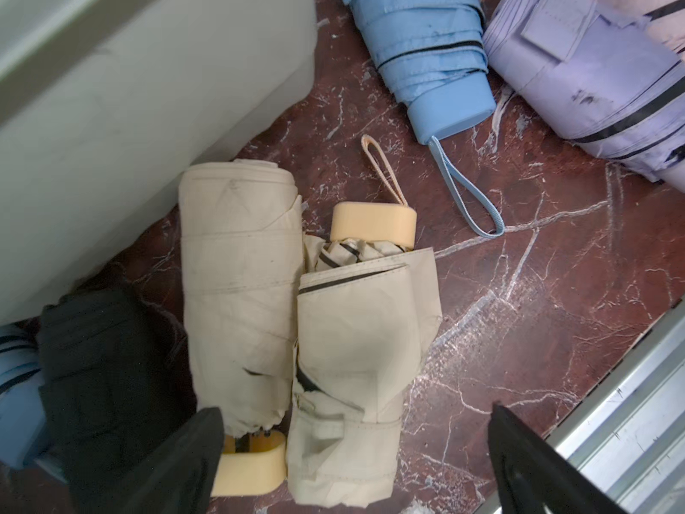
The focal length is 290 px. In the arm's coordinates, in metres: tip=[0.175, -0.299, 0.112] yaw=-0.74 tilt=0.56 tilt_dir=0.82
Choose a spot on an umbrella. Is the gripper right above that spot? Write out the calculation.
Umbrella: pixel (368, 286)
Where the gripper would land: (351, 367)
Error right in the picture ≈ 0.010 m
Error up in the picture ≈ 0.040 m
Picture right, in the arm's axes = (cos(yaw), sin(yaw)) = (cos(-0.74), sin(-0.74)) = (0.738, -0.674)
Picture up, in the arm's axes = (-sin(yaw), cos(yaw)) = (0.674, 0.738)
Move = error right × picture right + error up × picture up = 0.010 × (0.738, -0.674) + 0.040 × (0.674, 0.738) = (0.034, 0.023) m
Goal = tip + move = (0.175, -0.299) + (0.034, 0.023) = (0.209, -0.276) m
Distance to move = √(0.034² + 0.023²) = 0.041 m
Lined up (within 0.02 m)? 0.041 ≥ 0.02, so no
